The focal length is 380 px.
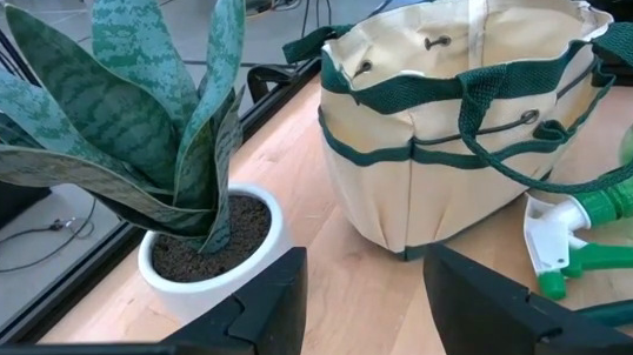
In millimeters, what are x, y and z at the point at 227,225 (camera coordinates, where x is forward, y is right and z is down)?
(233, -54, 29)

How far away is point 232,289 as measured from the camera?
217 mm

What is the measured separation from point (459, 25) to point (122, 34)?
9.41 inches

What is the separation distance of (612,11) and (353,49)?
0.311 metres

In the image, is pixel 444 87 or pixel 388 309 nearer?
pixel 444 87

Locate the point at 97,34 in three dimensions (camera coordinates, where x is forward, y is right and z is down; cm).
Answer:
(19.6, -11.1, -7.2)

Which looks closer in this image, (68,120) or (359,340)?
(68,120)

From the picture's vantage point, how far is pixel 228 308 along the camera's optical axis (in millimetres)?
69

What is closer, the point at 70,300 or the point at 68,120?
the point at 68,120

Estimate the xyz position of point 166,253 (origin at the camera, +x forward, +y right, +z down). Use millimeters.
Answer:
(243, -96, 49)

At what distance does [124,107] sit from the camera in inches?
6.75

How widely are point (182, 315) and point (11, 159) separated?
0.136 m

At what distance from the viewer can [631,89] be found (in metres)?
0.406

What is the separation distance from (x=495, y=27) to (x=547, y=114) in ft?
0.357

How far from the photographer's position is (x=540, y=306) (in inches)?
2.60

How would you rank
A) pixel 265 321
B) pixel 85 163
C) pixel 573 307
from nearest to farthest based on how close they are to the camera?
pixel 265 321
pixel 85 163
pixel 573 307

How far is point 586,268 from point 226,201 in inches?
9.08

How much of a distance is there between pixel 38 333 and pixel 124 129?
22.4cm

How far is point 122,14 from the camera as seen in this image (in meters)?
0.194

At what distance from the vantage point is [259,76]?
1.845 feet

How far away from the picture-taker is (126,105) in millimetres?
171

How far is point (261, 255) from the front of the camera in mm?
223

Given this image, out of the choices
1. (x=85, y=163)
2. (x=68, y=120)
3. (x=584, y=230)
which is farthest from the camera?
(x=584, y=230)
